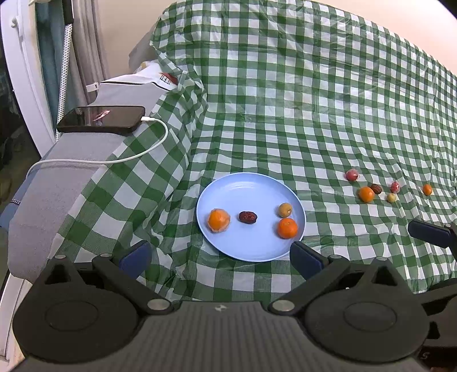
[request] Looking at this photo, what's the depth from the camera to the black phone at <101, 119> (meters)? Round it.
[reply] That's 0.31 meters.
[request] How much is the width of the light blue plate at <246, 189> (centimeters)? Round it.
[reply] About 20 centimeters.
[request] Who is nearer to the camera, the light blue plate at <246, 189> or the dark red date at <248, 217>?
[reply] That would be the dark red date.
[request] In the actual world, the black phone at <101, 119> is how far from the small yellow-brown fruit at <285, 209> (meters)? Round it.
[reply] Close to 0.37 meters.
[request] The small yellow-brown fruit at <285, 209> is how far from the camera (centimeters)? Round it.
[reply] I'd say 38 centimeters.
